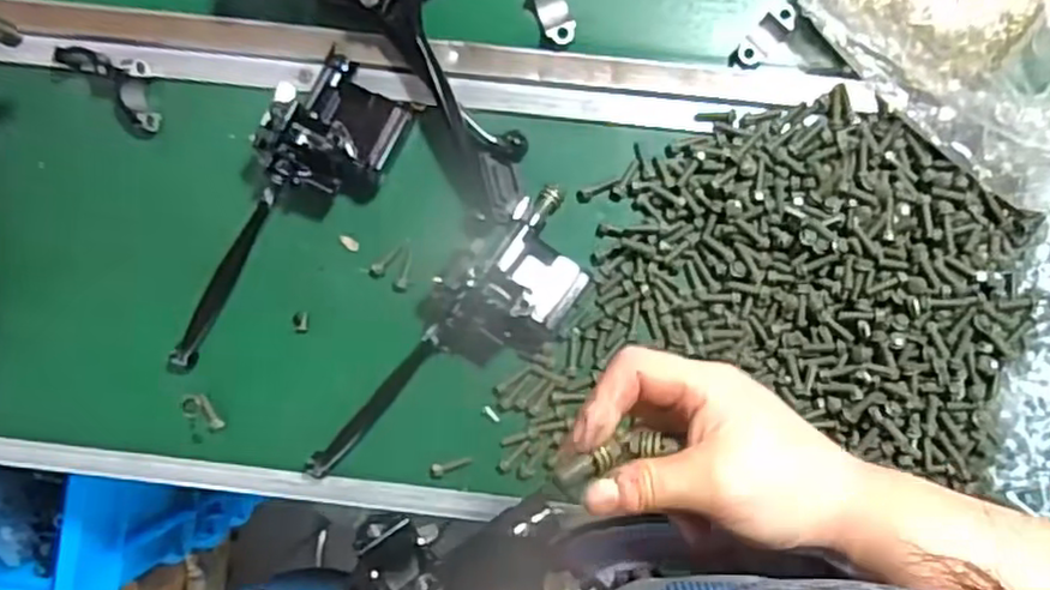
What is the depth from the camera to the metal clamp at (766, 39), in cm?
48.3
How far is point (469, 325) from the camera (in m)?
0.47
